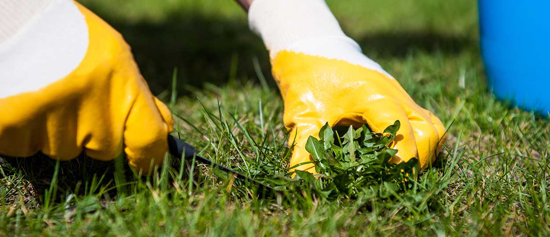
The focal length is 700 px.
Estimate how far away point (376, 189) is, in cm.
53.0
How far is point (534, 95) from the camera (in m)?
0.693
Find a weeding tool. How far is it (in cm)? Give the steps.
Location: (191, 152)
Endpoints: (168, 142), (272, 191)
Size in the image = √((272 - 168)² + (191 - 142)²) = 115 px
Physical size ≈ 9.0 cm
Distance from the camera = focal length · physical size / size in the image = 700 · 9.0 / 115 = 54.8 cm
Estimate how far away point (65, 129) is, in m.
0.500
